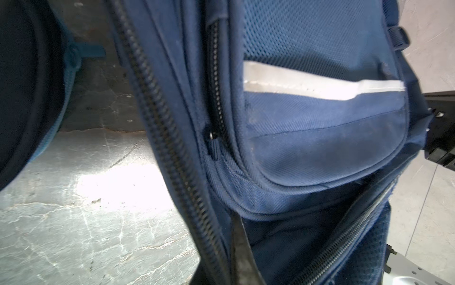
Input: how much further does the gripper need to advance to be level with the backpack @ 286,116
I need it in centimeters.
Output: 1.3 cm
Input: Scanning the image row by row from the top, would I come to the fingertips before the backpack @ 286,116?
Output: no
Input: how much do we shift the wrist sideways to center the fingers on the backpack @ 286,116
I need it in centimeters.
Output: right: 3.0 cm
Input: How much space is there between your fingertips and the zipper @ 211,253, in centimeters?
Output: 2.8 cm
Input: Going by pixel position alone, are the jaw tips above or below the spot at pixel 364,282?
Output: above
